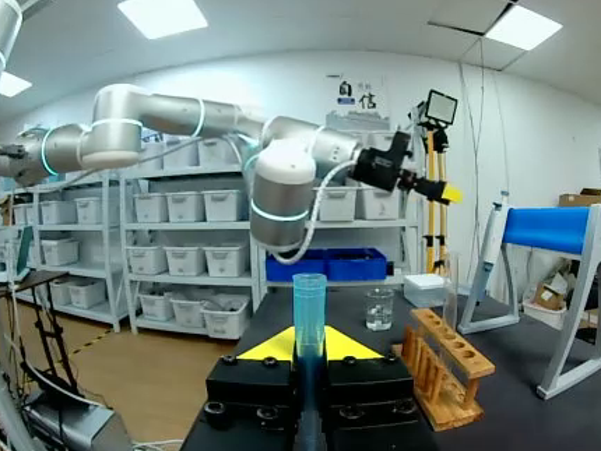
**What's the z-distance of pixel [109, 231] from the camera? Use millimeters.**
Roughly 2355 mm

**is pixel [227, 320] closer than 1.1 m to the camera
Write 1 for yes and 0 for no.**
0

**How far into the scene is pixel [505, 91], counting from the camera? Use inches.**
Roughly 96.9 in

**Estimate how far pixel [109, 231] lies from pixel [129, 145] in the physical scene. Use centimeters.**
Roughly 232.7 cm

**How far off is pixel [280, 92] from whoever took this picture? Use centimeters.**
Roughly 258.4 cm

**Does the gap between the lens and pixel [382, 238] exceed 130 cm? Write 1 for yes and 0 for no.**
1

